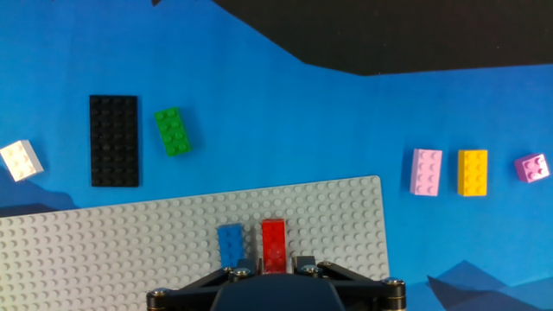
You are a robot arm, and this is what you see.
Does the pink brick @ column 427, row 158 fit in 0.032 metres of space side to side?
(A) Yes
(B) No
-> (A)
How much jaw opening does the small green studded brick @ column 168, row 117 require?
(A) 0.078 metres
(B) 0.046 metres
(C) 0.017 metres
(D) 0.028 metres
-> (C)
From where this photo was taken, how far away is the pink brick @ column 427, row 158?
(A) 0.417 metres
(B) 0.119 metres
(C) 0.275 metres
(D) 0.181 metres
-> (C)
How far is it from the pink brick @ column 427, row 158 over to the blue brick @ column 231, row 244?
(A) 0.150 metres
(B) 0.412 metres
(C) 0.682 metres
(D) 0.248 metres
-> (A)
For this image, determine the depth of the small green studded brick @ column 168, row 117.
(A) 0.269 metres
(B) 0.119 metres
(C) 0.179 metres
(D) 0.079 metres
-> (A)
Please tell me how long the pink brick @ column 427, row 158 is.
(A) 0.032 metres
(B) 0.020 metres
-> (A)
